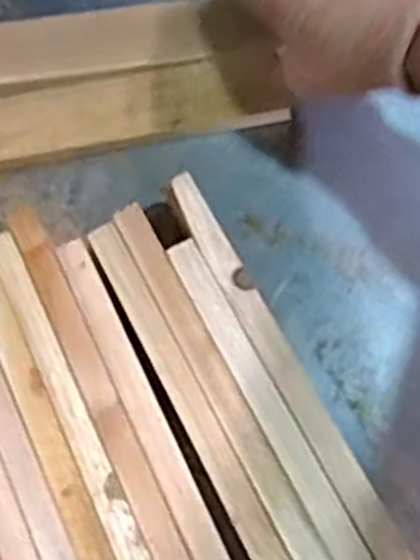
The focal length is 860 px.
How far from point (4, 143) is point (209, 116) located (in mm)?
143

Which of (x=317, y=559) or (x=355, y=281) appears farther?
(x=355, y=281)

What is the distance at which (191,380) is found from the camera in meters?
0.50

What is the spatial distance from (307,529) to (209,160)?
241 millimetres

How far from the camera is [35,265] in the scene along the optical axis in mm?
521

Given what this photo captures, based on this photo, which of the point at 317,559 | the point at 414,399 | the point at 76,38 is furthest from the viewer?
the point at 76,38

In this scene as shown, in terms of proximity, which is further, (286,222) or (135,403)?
(286,222)

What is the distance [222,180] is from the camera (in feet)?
1.88

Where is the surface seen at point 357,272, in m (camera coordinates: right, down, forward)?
(0.096, -0.005, 0.569)

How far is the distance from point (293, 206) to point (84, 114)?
157mm

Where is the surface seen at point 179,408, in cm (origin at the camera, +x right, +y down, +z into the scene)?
(-1.8, 7.2, 49.4)

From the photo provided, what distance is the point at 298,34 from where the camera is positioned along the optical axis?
50.2 centimetres

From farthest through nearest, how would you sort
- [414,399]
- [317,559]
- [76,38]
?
[76,38] → [414,399] → [317,559]

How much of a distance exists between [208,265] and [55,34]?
218 mm

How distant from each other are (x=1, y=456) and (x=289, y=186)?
0.25 meters

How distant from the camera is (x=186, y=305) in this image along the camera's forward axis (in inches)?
20.14

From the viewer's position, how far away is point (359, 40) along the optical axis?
0.47 m

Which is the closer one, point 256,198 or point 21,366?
point 21,366

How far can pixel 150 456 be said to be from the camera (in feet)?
1.60

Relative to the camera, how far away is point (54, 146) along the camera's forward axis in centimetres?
57.1

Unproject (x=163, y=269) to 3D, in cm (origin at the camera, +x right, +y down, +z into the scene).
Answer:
(-2.8, -0.7, 51.8)

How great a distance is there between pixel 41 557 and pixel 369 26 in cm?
34.2

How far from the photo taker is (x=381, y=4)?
0.48m
